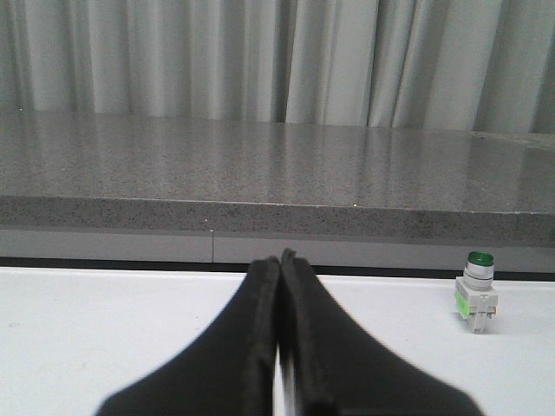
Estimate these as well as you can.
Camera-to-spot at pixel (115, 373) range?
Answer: 14.6 inches
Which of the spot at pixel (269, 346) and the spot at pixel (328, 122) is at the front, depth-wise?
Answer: The spot at pixel (269, 346)
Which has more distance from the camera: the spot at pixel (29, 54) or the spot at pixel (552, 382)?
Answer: The spot at pixel (29, 54)
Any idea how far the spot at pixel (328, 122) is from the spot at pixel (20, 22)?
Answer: 31.4 inches
